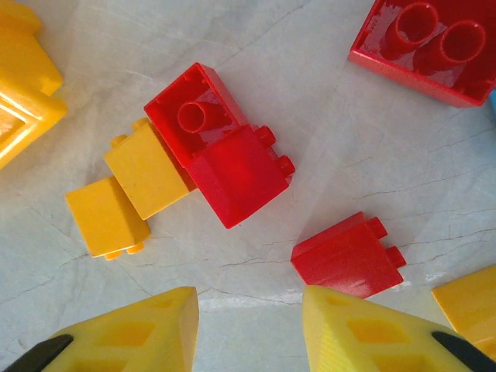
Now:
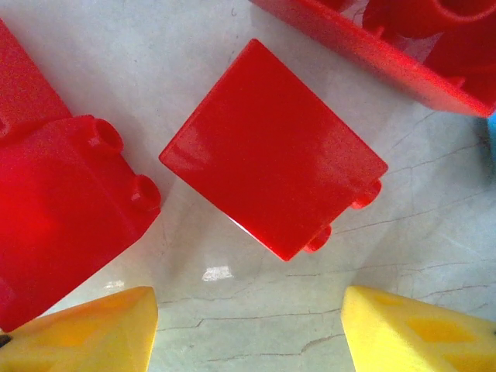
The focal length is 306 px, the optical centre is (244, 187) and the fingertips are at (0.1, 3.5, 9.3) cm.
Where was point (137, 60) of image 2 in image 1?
[283, 94]
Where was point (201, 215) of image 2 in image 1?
[315, 180]
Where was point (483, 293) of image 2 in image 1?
out of view
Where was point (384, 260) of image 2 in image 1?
[437, 207]
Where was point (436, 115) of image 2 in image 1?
[463, 111]
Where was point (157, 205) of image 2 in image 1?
[293, 173]
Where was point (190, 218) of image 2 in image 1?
[308, 183]
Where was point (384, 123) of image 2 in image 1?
[429, 119]
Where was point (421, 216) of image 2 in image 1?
[461, 176]
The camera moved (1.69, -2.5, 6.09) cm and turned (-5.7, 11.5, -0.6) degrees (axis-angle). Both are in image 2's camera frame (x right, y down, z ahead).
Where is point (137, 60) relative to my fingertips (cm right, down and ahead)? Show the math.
Match in image 1: (283, 94)
Lens distortion: small
With the camera's turn undone = (283, 94) rotated by (5.7, -11.5, 0.6) degrees = (223, 60)
Parallax in x = 223 - 137 = 86 px
Pixels from centre = 223 - 244 = -21 px
Depth = (focal length * move right - pixels from centre * move ahead) / parallax = (306 * 1.69 - (-21) * 6.09) / 86 = (517.14 - (-127.89)) / 86 = 645.03 / 86 = 7.5 cm
Right of the camera = (x - centre x) * depth / focal length = (137 - 244) * 7.5 / 306 = -2.6 cm
Down from the camera = (y - centre y) * depth / focal length = (60 - 187) * 7.5 / 306 = -3.1 cm
From the fingertips = (right, down, depth) - fingertips = (-2.6, -3.1, 7.5) - (0.1, 3.5, 9.3) = (-2.7, -6.6, -1.8) cm
Between the fingers? no
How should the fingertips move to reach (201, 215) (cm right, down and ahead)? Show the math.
Match in image 1: (315, 180)
Lens distortion: small
With the camera's turn undone = (315, 180) rotated by (5.7, -11.5, 0.6) degrees = (253, 150)
Parallax in y = 150 - 215 = -65 px
Pixels from centre = 150 - 187 = -37 px
Depth = (focal length * move down - pixels from centre * move ahead) / parallax = (306 * (-2.5) - (-37) * 6.09) / (-65) = (-765 - (-225.33)) / (-65) = -539.67 / (-65) = 8.3 cm
Right of the camera = (x - centre x) * depth / focal length = (201 - 244) * 8.3 / 306 = -1.2 cm
Down from the camera = (y - centre y) * depth / focal length = (215 - 187) * 8.3 / 306 = 0.8 cm
From the fingertips = (right, down, depth) - fingertips = (-1.2, 0.8, 8.3) - (0.1, 3.5, 9.3) = (-1.3, -2.7, -1.0) cm
Between the fingers? no
